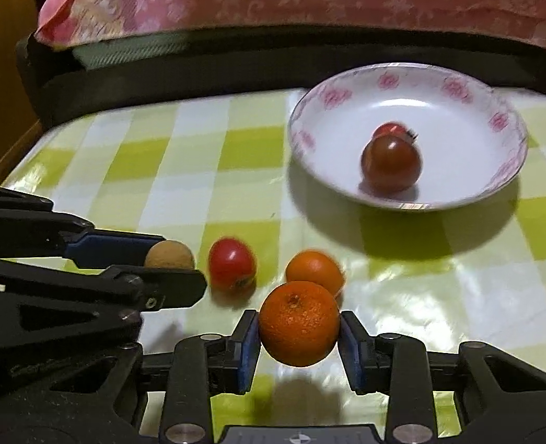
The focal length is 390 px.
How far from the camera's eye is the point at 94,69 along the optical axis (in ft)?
1.313

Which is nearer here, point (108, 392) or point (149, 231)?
point (108, 392)

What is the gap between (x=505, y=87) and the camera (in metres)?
0.325

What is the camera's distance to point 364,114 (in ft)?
1.058

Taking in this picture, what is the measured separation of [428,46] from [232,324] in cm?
30.1

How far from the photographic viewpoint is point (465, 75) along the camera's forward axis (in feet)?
1.077

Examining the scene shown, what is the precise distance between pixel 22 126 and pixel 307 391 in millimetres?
897

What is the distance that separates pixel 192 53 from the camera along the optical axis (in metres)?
0.377

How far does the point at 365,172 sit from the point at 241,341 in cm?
17.1

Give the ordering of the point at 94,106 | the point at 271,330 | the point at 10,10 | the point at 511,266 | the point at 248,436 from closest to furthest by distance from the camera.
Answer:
the point at 248,436 → the point at 271,330 → the point at 511,266 → the point at 94,106 → the point at 10,10

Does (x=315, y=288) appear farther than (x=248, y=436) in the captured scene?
Yes

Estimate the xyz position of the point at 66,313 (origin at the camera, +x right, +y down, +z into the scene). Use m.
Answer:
(-0.054, 0.023, 0.089)

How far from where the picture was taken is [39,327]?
83mm

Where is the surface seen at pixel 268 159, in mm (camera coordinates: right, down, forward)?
(-4, -51, 317)

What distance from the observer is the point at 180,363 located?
0.084 m

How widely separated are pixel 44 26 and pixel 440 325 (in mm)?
494

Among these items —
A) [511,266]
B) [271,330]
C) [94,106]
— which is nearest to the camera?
[271,330]

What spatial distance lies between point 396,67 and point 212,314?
0.266m

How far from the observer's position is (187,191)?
1.003 ft

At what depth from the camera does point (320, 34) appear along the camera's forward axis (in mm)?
343

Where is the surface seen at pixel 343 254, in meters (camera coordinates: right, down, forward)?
(0.044, 0.021, 0.242)

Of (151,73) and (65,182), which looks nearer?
(65,182)

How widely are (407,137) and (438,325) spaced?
12.4cm
